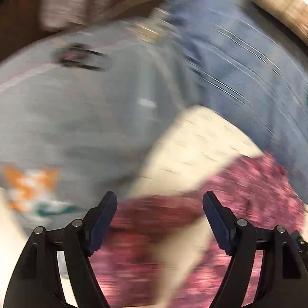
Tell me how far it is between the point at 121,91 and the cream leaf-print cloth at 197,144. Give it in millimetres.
199 mm

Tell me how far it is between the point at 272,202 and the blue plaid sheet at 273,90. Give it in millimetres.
325 mm

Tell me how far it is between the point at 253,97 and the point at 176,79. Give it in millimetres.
239 mm

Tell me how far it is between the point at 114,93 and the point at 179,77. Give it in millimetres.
205 mm

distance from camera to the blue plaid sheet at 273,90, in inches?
11.6 in

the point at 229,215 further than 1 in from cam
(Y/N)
Y

